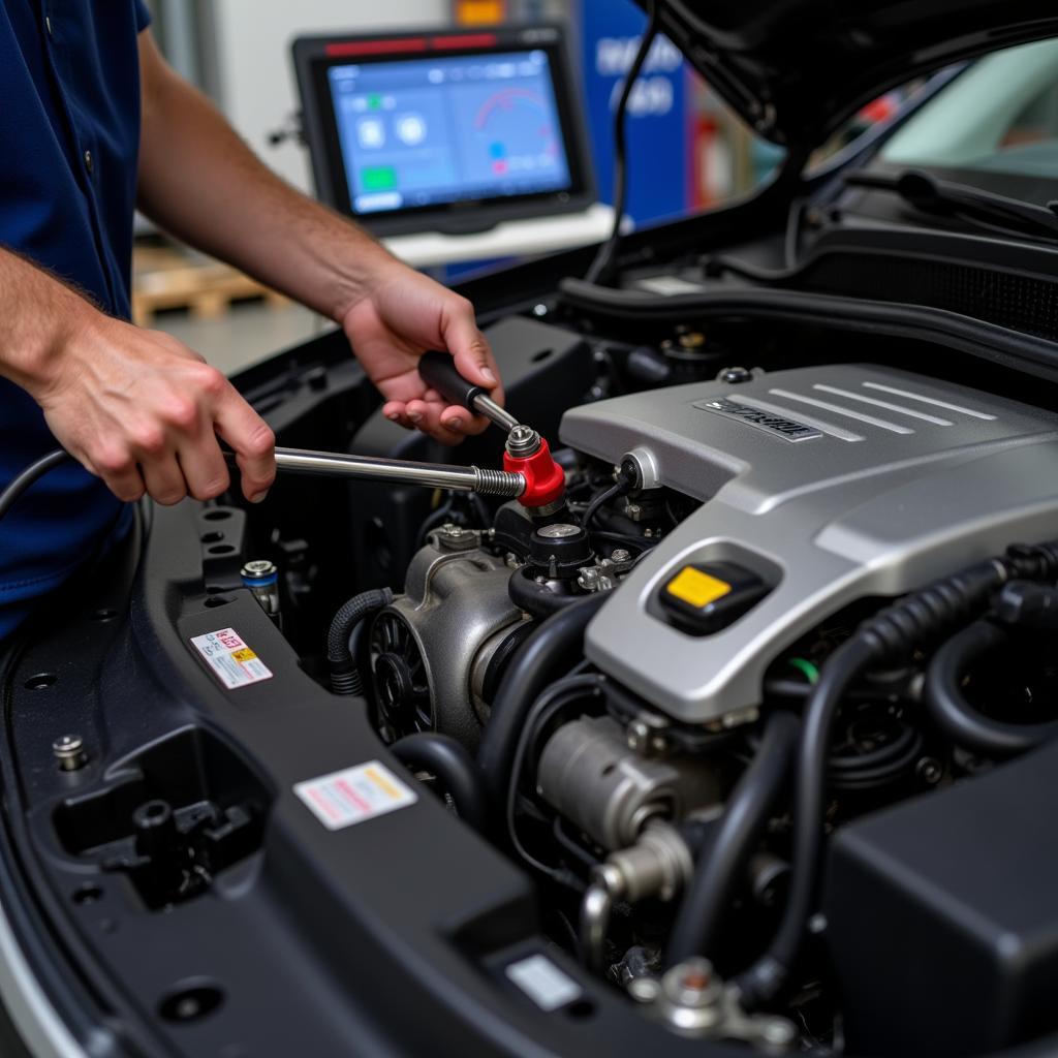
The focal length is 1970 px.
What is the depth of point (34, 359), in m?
1.305
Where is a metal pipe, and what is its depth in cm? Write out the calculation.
Location: (402, 472)
Opposite edges: (275, 457), (525, 487)
Size in the image = sqrt((525 - 275)**2 + (487 - 457)**2) = 252 px
Actual size ~ 17.7 cm
Depth = focal length * actual size / size in the image = 1970 * 17.7 / 252 = 138.4 cm
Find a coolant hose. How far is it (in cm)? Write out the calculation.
Location: (735, 840)
Opposite edges: (673, 963), (791, 713)
Size in the image = sqrt((791 - 673)**2 + (963 - 713)**2) = 276 px
Actual size ~ 15.6 cm
Depth = focal length * actual size / size in the image = 1970 * 15.6 / 276 = 111.3 cm
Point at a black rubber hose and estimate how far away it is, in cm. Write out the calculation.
Location: (825, 706)
Opposite edges: (736, 982), (1008, 550)
Size in the image = sqrt((1008 - 736)**2 + (982 - 550)**2) = 510 px
Actual size ~ 29.4 cm
Depth = focal length * actual size / size in the image = 1970 * 29.4 / 510 = 113.6 cm
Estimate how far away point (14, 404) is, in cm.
145.5
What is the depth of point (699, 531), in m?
1.246
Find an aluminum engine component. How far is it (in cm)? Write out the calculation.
Location: (442, 635)
Opposite edges: (419, 729), (470, 530)
Size in the image = sqrt((470 - 419)**2 + (729 - 530)**2) = 205 px
Actual size ~ 14.4 cm
Depth = focal length * actual size / size in the image = 1970 * 14.4 / 205 = 138.4 cm
